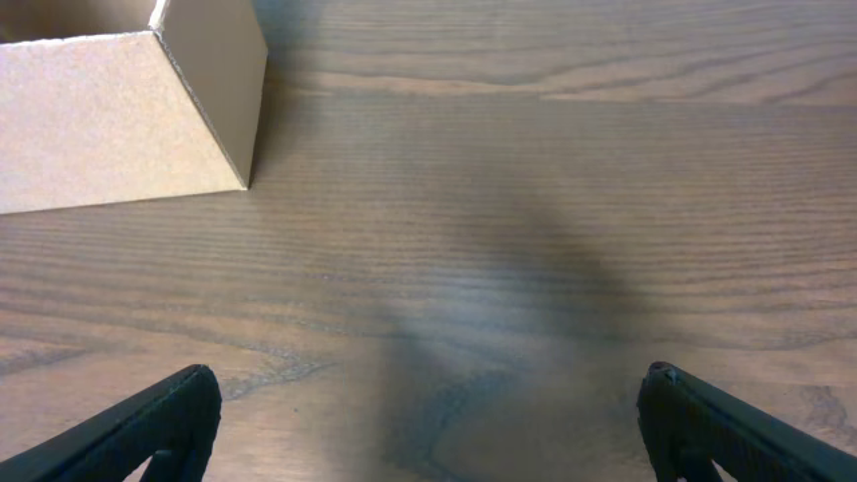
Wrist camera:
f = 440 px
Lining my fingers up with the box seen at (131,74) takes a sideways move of 12.3 cm to the left.
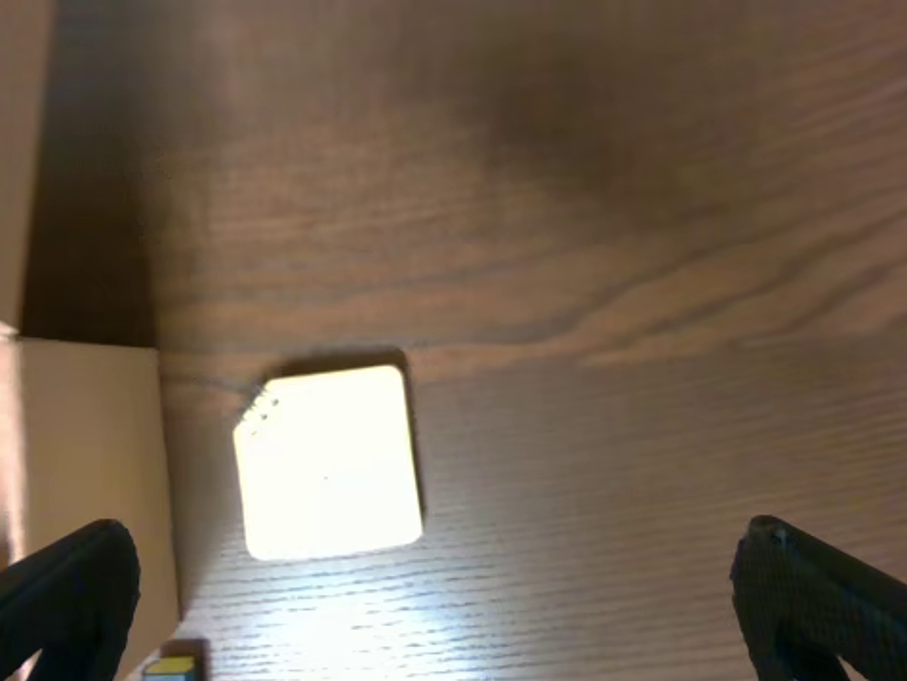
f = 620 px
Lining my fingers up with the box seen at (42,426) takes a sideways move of 13.3 cm to the left.
